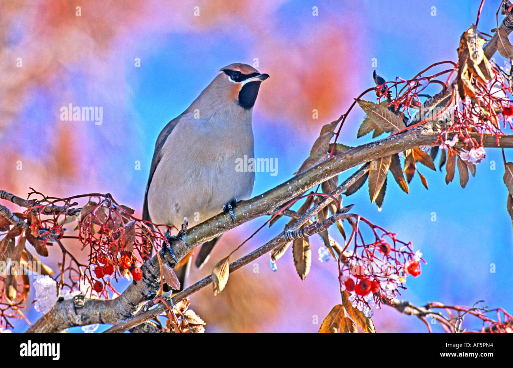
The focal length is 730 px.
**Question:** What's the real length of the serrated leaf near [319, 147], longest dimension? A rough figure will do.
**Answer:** It's 2 inches long.

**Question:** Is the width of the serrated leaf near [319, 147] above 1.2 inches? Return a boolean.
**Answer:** False

